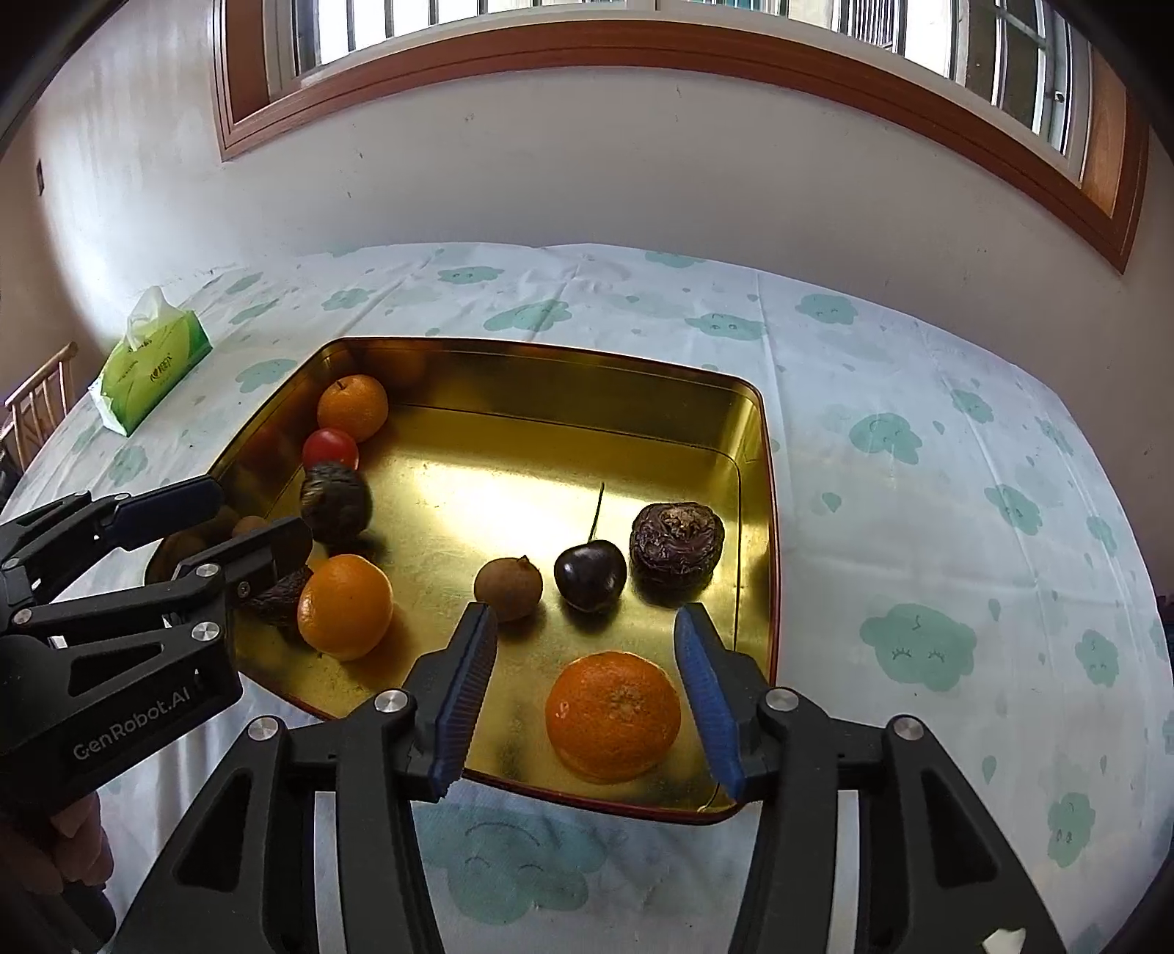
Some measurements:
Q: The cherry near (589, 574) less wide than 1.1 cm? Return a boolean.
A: false
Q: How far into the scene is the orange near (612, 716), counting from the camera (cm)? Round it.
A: 12
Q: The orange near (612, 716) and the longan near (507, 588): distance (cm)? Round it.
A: 6
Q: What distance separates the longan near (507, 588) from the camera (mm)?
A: 158
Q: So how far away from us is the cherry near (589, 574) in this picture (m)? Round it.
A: 0.16
